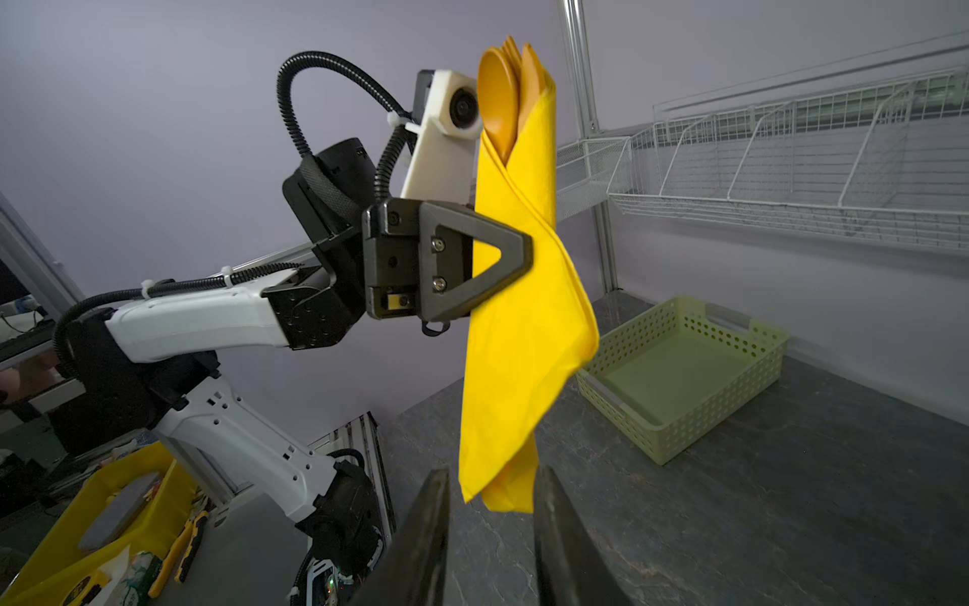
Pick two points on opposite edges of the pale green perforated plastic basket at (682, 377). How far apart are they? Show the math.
Actual size ≈ 22.7 cm
Opposite edges: (644, 311), (725, 419)
Size in pixels = √((725 - 644)² + (419 - 311)²) = 135 px
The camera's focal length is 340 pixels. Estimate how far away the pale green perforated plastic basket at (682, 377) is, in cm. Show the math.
Distance from the camera = focal length · actual size / size in pixels = 340 · 22.7 / 135 = 57.2 cm
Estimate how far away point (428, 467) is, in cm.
61.7
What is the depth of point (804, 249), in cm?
55.0
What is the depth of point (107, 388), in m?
0.324
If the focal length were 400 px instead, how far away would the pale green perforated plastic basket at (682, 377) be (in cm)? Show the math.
Distance from the camera = focal length · actual size / size in pixels = 400 · 22.7 / 135 = 67.3 cm
